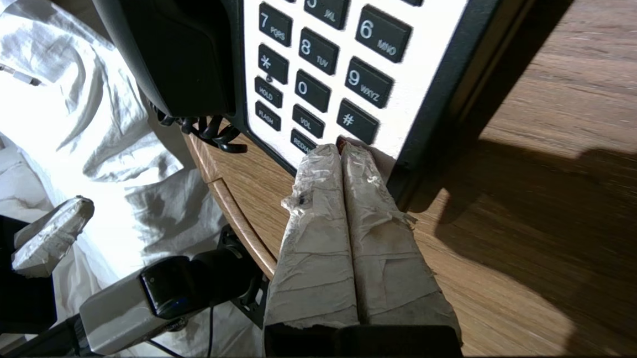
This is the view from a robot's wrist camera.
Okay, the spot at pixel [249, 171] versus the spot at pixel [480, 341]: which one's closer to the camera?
spot at pixel [480, 341]
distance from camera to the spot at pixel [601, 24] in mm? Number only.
89
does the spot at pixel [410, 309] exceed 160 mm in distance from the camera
no
